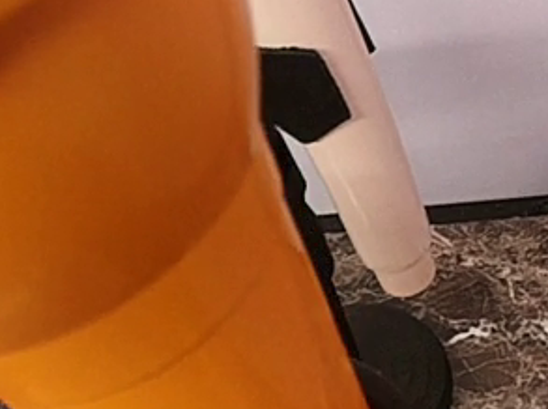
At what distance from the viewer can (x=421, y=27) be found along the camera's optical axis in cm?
36.7

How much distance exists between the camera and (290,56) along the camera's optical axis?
0.181 meters

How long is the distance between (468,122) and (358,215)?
210mm

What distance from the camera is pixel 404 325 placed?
0.365 metres

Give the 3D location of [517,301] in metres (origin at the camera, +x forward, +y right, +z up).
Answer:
(0.367, 0.147, -0.058)

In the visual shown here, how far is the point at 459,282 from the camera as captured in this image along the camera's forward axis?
0.392 metres

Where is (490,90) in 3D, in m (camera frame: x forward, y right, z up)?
(0.387, 0.138, 0.071)

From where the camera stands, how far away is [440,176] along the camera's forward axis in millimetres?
440

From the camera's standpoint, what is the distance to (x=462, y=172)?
1.429 feet

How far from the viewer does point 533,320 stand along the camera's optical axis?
354 mm

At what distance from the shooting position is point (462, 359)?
0.351m

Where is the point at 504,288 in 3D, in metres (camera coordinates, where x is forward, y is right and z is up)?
(0.378, 0.142, -0.051)

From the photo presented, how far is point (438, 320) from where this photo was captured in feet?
1.233
